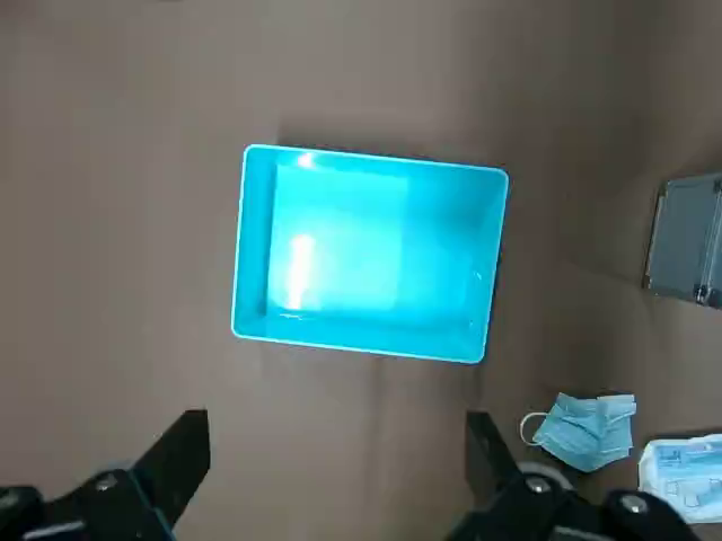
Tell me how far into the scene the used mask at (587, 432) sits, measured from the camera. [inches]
Depth: 25.2 inches.

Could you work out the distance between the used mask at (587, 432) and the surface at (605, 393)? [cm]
approx 6.3 centimetres

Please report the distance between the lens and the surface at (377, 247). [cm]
It's 62.3 centimetres away.

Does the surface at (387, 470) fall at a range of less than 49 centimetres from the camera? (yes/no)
No.

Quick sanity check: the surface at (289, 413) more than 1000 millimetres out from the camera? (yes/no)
No.

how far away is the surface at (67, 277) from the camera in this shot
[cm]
I'd say 63.5 centimetres.

